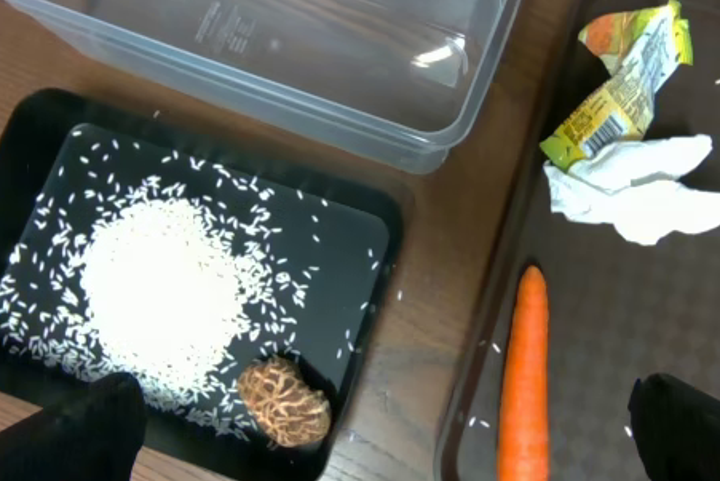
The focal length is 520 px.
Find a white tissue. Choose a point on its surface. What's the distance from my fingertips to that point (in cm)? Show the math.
Where the fingertips would meet: at (387, 401), depth ≈ 9.5 cm
White tissue: at (620, 190), depth ≈ 32.6 cm
Ahead = object depth - fingertip depth = 32.6 - 9.5 = 23.1 cm
Right of the fingertips ≈ 14.5 cm
Down from the fingertips ≈ -5.1 cm
Distance = sqrt(ahead^2 + right^2 + down^2) = sqrt(23.1^2 + 14.5^2 + (-5.1)^2) = 27.7 cm
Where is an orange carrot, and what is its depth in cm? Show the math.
Pixel: (524, 448)
Edges: (503, 385), (546, 385)
Size in pixels = 546 - 503 = 43 px
Physical size ≈ 2.6 cm
Distance from the camera = focal length * physical size / size in pixels = 520 * 2.6 / 43 = 31.4 cm
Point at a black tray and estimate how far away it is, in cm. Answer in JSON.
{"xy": [652, 304], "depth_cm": 34.2}
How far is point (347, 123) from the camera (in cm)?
29.1
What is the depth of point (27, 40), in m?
0.397
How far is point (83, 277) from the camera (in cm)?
35.6
